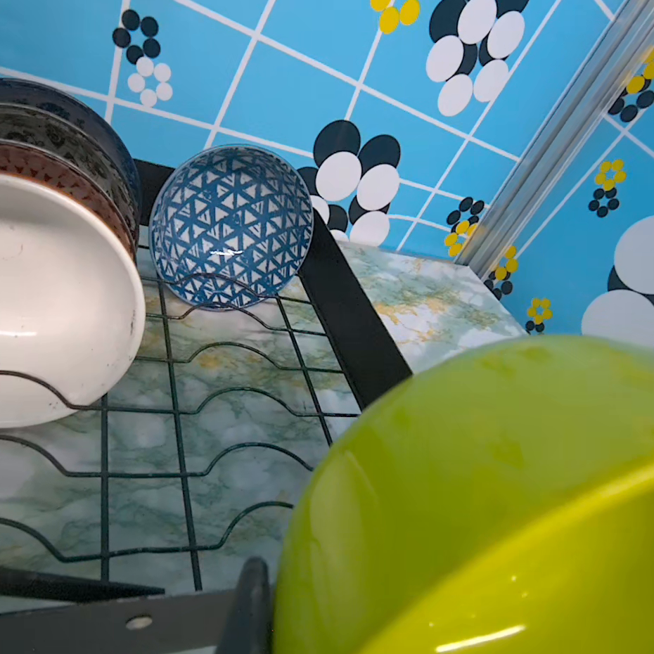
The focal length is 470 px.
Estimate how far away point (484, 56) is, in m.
0.490
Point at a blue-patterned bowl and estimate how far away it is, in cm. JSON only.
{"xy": [232, 216], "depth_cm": 36.5}
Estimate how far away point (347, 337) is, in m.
0.334
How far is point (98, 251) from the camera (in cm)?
21.1
